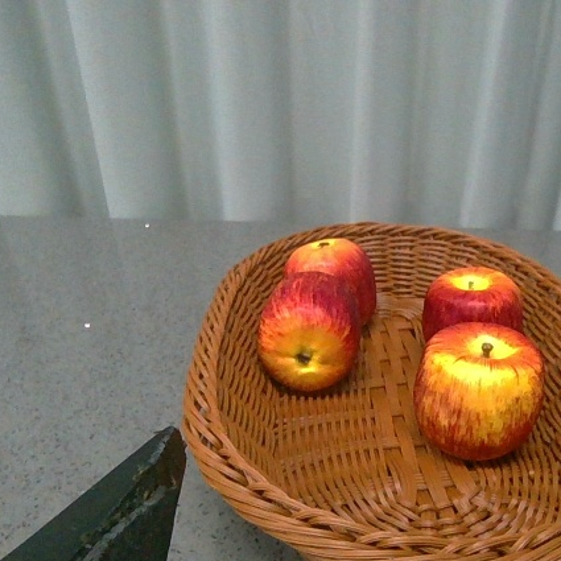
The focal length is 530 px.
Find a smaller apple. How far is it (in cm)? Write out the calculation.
Position in the image: (471, 293)
Opposite edges: (424, 306), (521, 295)
Apparent size = sqrt((521 - 424)^2 + (306 - 295)^2) = 98 px
Physical size ≈ 6.3 cm
Depth = focal length * physical size / apparent size = 530 * 6.3 / 98 = 34.1 cm
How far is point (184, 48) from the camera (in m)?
0.59
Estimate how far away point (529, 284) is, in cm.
38.8
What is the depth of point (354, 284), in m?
0.37
